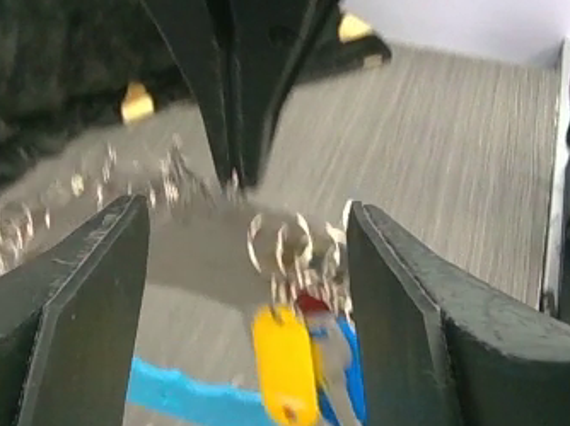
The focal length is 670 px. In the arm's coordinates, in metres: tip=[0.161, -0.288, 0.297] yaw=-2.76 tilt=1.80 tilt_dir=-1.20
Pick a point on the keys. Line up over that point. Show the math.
Keys: at (292, 363)
Where the gripper would land: below the picture
Gap right in the picture ≈ 0.012 m
Gap up in the picture ≈ 0.032 m
Picture right, in the arm's axes = (cos(yaw), sin(yaw)) = (cos(-2.76), sin(-2.76)) = (-0.928, -0.372)
Picture up, in the arm's axes = (-sin(yaw), cos(yaw)) = (0.372, -0.928)
Move = gap right × picture right + gap up × picture up = 0.012 × (-0.928, -0.372) + 0.032 × (0.372, -0.928) = (0.001, -0.034) m
Target = tip + move = (0.161, -0.288) + (0.001, -0.034) = (0.162, -0.322) m
Length of the move = √(0.001² + (-0.034)²) = 0.034 m
Lined up already (within 0.02 m)? 0.034 ≥ 0.02, so no
